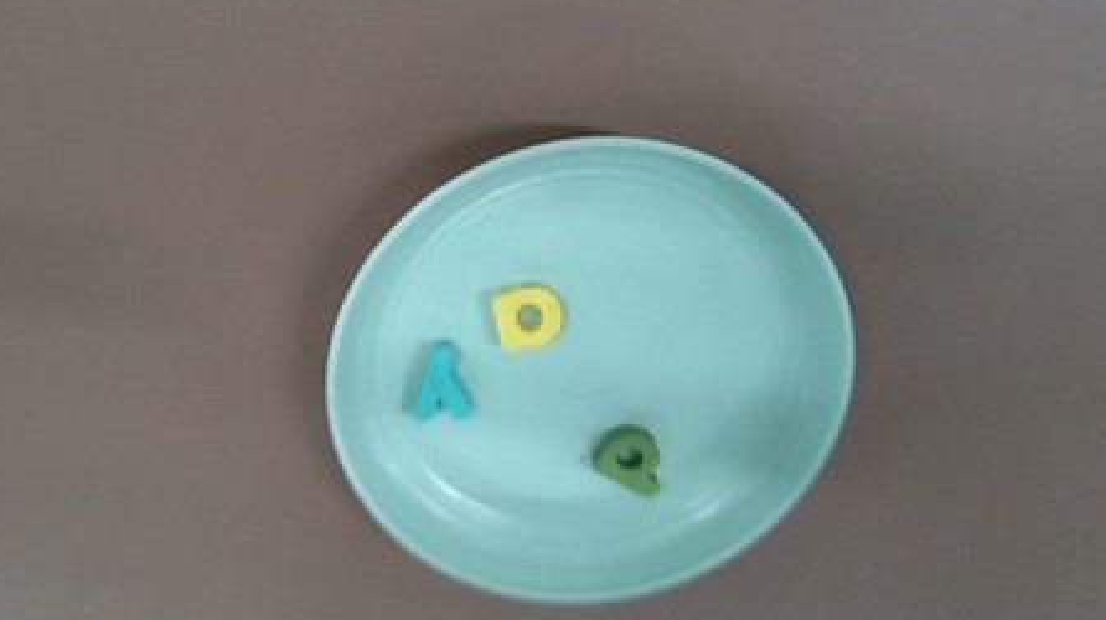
Operator: Where along the depth axis is the blue plate near <705, 336>, counting from the camera (mm)? Digits only.
Robot: 375
Operator: the blue plate near <705, 336> how wide
Answer in mm. Digits only.
Robot: 196
